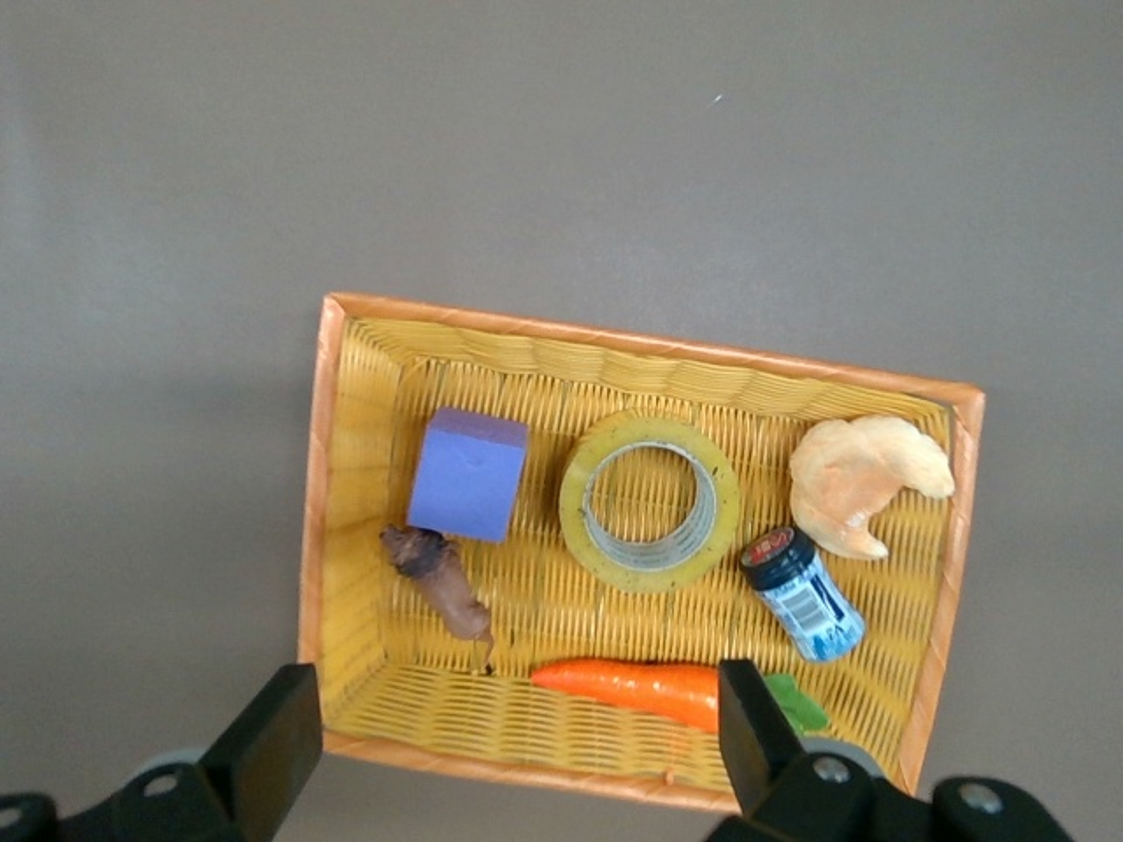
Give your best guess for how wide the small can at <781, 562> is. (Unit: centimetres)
4.1 cm
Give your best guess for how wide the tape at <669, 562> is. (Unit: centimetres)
11.0 cm
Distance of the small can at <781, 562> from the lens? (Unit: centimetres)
42.8 cm
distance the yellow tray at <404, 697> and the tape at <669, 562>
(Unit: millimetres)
201 mm
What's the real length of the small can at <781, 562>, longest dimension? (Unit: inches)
3.5 in
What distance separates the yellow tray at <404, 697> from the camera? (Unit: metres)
0.455 m
